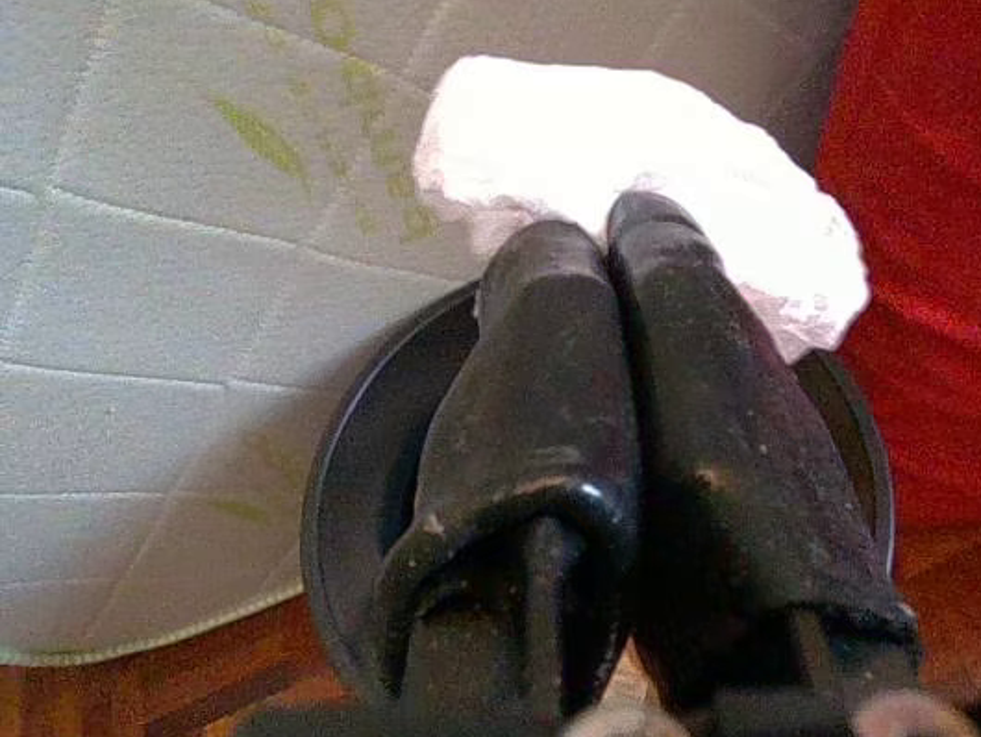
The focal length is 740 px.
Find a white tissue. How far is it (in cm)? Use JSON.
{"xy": [524, 141], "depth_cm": 9.8}
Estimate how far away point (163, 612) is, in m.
0.594
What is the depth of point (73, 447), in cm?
42.6
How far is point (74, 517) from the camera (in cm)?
47.1
